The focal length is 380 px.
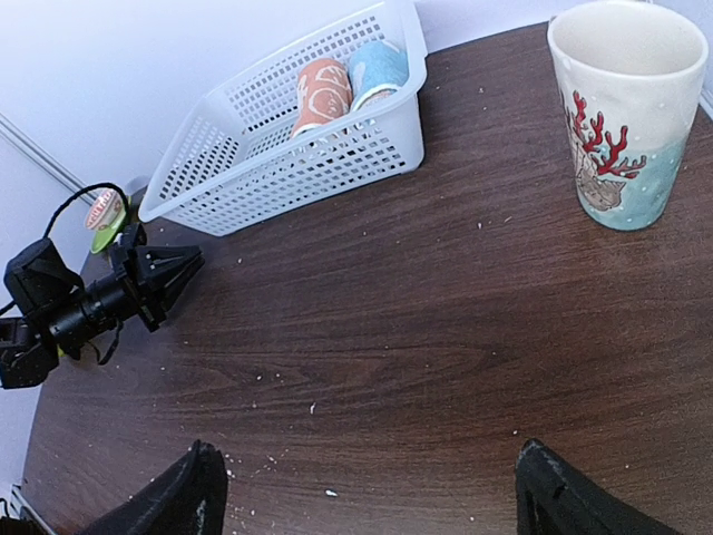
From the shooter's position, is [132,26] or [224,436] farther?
[132,26]

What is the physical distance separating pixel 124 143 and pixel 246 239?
491mm

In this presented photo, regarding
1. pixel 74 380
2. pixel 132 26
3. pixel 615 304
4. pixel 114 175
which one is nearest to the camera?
pixel 615 304

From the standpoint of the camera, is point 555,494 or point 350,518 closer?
point 555,494

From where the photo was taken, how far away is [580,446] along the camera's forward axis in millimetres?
180

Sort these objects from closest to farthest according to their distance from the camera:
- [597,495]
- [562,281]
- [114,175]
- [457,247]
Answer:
1. [597,495]
2. [562,281]
3. [457,247]
4. [114,175]

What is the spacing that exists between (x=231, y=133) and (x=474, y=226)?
41.1 centimetres

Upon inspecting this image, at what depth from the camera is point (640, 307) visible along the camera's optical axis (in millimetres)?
200

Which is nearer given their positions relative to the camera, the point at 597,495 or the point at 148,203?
the point at 597,495

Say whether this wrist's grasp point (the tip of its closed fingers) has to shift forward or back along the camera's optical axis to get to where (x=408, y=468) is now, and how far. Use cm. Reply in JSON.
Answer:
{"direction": "forward", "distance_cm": 13.1}

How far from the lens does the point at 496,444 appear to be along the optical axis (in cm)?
20.6

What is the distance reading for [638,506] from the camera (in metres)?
0.143

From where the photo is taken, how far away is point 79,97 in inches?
21.79

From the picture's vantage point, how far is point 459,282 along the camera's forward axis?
27.7 centimetres

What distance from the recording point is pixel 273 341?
1.088ft

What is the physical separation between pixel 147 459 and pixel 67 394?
12.60 inches

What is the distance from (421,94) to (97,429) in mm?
617

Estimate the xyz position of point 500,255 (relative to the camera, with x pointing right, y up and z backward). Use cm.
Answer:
(10.4, 0.7, -27.1)

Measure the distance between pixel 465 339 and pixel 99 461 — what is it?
48.0cm

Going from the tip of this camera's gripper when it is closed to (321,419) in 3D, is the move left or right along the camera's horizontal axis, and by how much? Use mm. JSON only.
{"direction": "left", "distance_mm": 33}

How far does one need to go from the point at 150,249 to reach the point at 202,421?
0.203 metres

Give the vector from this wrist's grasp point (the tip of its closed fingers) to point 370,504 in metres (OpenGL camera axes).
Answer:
(0.004, -0.106, -0.128)

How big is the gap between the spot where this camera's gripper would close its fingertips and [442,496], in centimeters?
15.1

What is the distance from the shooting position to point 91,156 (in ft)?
2.266

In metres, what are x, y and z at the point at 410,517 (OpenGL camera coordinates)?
(0.031, -0.161, -0.204)

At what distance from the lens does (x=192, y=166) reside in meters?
0.456

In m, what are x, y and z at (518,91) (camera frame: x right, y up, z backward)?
(0.166, 0.184, -0.350)
